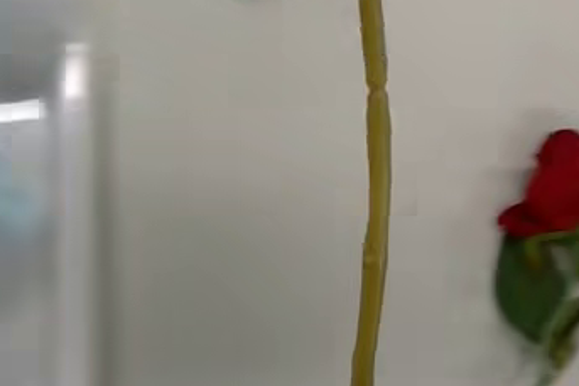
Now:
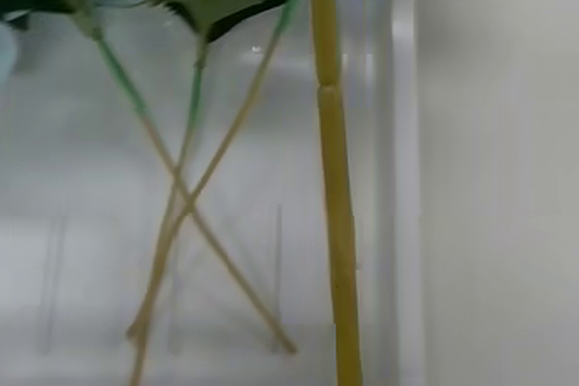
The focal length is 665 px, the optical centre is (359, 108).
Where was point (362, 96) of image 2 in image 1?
[32, 357]
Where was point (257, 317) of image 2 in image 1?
out of view
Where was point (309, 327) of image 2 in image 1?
out of view
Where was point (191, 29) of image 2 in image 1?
out of view
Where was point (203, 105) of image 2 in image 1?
out of view
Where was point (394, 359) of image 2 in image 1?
out of view
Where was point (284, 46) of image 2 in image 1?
out of view
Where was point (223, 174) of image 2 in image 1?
out of view
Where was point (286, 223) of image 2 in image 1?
out of view
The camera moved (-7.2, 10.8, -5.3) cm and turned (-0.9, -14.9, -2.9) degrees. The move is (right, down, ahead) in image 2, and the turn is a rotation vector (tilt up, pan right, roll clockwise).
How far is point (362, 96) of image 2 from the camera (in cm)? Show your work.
Match in image 1: (32, 357)
Lens distortion: small
With the camera's turn undone = (32, 357) rotated by (0.9, 14.9, 2.9) degrees = (217, 313)
Parallax in y = 313 - 96 = 217 px
Pixels from centre = 313 - 108 = 205 px
Depth = (focal length · move down - pixels from centre · move ahead) / parallax = (665 · 10.8 - 205 · (-5.3)) / 217 = (7182 - (-1086.5)) / 217 = 8268.5 / 217 = 38.1 cm
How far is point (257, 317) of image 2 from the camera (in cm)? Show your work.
Match in image 1: out of view, so can't triangulate
Depth by eye ≈ 33.5 cm
